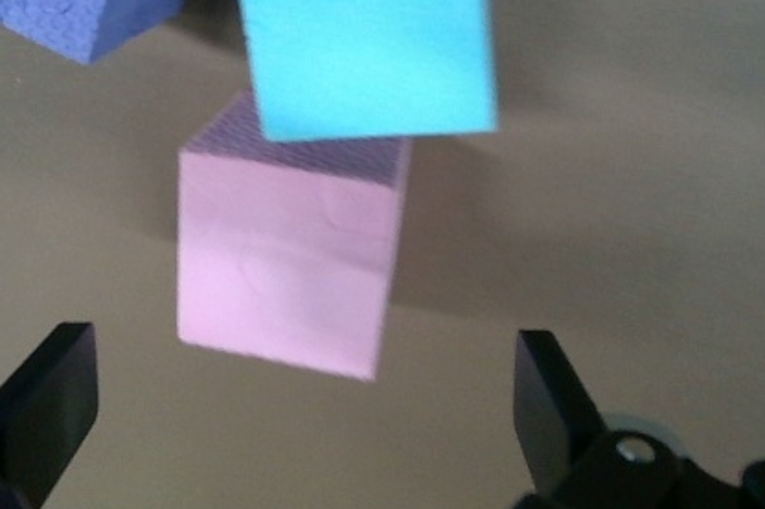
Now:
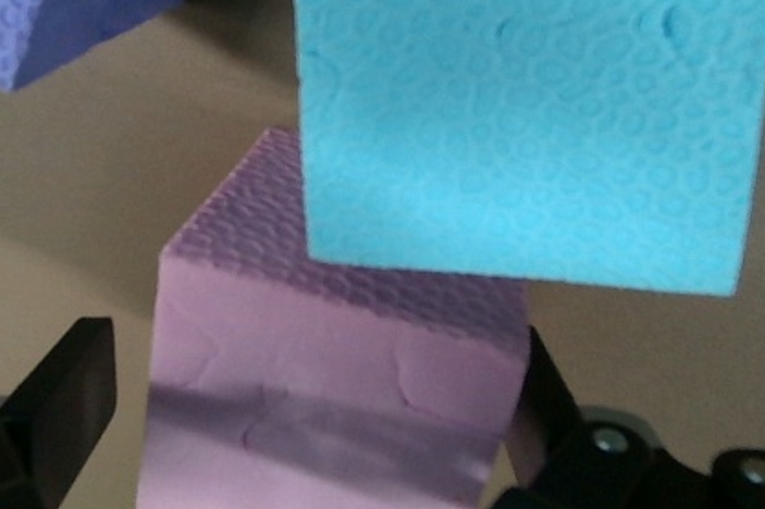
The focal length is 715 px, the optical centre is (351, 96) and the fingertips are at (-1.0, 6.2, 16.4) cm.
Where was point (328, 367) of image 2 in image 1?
[284, 209]
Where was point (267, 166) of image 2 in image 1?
[240, 109]
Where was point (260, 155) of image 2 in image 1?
[240, 104]
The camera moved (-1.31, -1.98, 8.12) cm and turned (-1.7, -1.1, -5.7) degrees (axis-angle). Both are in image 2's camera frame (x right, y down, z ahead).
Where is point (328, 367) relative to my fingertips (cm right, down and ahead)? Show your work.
Match in image 1: (284, 209)
Lens distortion: small
With the camera's turn undone = (284, 209) rotated by (1.7, 1.1, 5.7) degrees = (288, 181)
Parallax in y = 181 - 367 = -186 px
Pixels from centre = 181 - 96 = 85 px
Depth = (focal length · move down - pixels from centre · move ahead) / parallax = (715 · (-1.98) - 85 · 8.12) / (-186) = (-1415.7 - 690.2) / (-186) = -2105.9 / (-186) = 11.3 cm
Right of the camera = (x - centre x) · depth / focal length = (328 - 351) · 11.3 / 715 = -0.4 cm
Down from the camera = (y - centre y) · depth / focal length = (367 - 96) · 11.3 / 715 = 4.3 cm
From the fingertips = (right, down, depth) - fingertips = (-0.4, 4.3, 11.3) - (-1.0, 6.2, 16.4) = (0.6, -1.9, -5.1) cm
Between the fingers? no
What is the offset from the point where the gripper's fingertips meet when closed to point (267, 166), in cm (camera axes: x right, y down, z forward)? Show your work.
Match in image 1: (240, 109)
Lens distortion: small
With the camera's turn undone = (240, 109) rotated by (1.7, 1.1, 5.7) degrees = (254, 77)
Parallax in y = 77 - 166 = -89 px
Pixels from centre = 77 - 96 = -19 px
Depth = (focal length · move down - pixels from centre · move ahead) / parallax = (715 · (-1.98) - (-19) · 8.12) / (-89) = (-1415.7 - (-154.28)) / (-89) = -1261.42 / (-89) = 14.2 cm
Right of the camera = (x - centre x) · depth / focal length = (267 - 351) · 14.2 / 715 = -1.7 cm
Down from the camera = (y - centre y) · depth / focal length = (166 - 96) · 14.2 / 715 = 1.4 cm
From the fingertips = (right, down, depth) - fingertips = (-1.7, 1.4, 14.2) - (-1.0, 6.2, 16.4) = (-0.7, -4.8, -2.2) cm
Between the fingers? no
